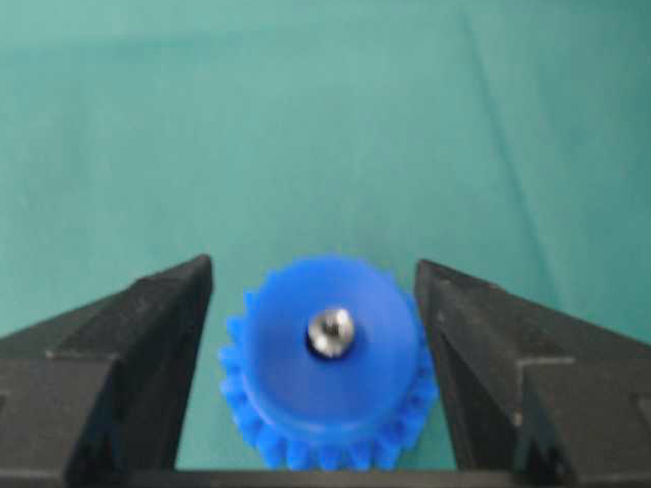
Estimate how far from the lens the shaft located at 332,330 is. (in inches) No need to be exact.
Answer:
Roughly 7 inches.
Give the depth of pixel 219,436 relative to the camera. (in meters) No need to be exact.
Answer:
Roughly 0.21 meters.
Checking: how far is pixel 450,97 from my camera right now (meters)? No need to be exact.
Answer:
Roughly 0.28 meters.
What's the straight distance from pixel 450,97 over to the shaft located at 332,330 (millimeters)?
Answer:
Roughly 136 millimeters.
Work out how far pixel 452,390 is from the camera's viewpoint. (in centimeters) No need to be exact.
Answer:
Roughly 14 centimeters.
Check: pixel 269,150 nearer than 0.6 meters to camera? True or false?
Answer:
True.
